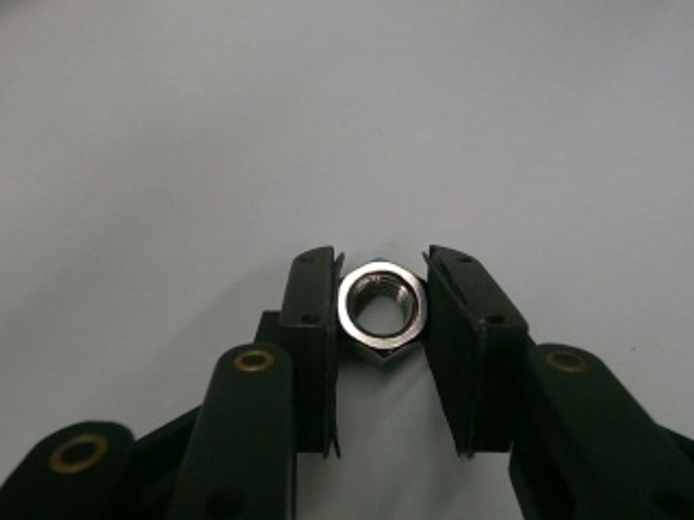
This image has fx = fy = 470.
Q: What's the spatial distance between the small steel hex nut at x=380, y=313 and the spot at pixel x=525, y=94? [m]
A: I'd say 0.091 m.
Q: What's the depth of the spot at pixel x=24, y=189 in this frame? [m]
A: 0.126 m from the camera.
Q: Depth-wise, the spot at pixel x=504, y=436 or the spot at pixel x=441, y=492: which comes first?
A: The spot at pixel x=504, y=436 is in front.
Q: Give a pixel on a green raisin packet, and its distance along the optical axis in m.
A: This photo doesn't show any green raisin packet.
